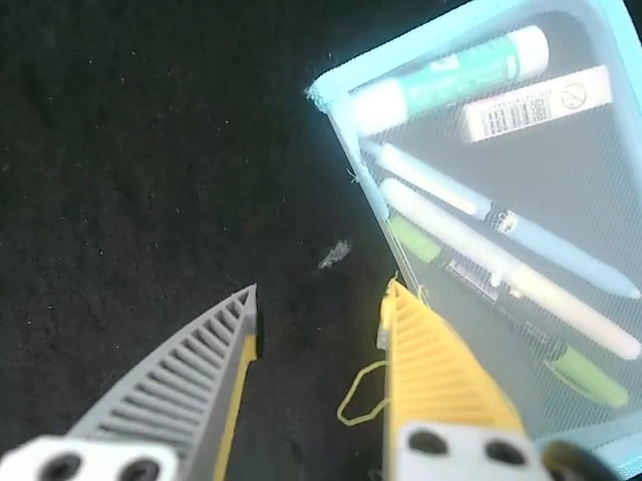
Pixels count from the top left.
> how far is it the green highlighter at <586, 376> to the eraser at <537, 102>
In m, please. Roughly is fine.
0.12 meters
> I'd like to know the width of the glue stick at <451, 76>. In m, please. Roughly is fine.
0.02 meters
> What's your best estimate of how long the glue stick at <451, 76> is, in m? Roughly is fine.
0.08 meters
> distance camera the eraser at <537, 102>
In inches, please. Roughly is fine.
8 inches
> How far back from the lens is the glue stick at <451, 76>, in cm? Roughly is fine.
19 centimeters
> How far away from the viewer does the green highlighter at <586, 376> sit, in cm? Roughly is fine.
20 centimeters
